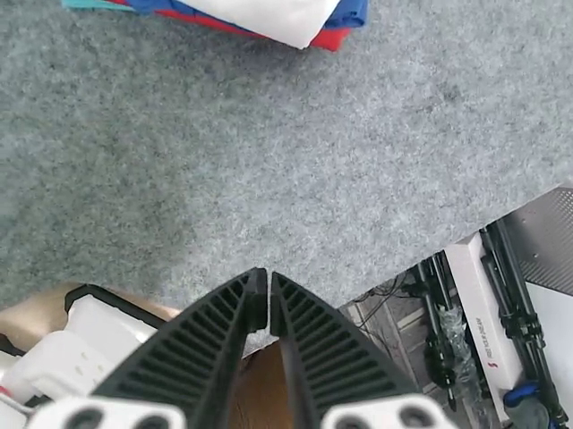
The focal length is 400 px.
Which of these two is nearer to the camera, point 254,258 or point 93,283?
point 93,283

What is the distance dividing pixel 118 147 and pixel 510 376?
4.164 feet

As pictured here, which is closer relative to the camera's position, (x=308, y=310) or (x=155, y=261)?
(x=308, y=310)

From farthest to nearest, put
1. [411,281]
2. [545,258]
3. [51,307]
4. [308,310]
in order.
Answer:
[411,281] → [545,258] → [51,307] → [308,310]

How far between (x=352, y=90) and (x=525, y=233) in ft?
3.162

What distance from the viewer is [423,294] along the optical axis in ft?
3.767

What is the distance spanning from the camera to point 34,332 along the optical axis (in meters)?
0.228

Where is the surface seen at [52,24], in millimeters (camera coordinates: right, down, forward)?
(-121, -95, 201)

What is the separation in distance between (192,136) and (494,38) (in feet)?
0.708

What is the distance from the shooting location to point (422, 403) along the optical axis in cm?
7.6

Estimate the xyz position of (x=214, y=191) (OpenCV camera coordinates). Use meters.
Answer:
(-0.048, -0.014, 0.239)

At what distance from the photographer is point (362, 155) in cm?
26.4

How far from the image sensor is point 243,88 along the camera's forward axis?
0.234m

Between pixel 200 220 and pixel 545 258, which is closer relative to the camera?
pixel 200 220

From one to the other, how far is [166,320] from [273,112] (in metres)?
0.142

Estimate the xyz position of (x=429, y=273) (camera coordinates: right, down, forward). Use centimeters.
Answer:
(37.8, 16.7, 114.1)

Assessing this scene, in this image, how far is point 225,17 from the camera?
0.173 m

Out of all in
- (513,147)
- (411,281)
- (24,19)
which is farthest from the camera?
(411,281)

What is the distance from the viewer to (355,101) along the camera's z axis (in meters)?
0.257

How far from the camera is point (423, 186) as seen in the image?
282 millimetres

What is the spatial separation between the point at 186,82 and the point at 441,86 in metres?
0.167

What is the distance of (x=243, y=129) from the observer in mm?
238

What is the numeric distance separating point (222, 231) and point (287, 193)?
0.047 meters
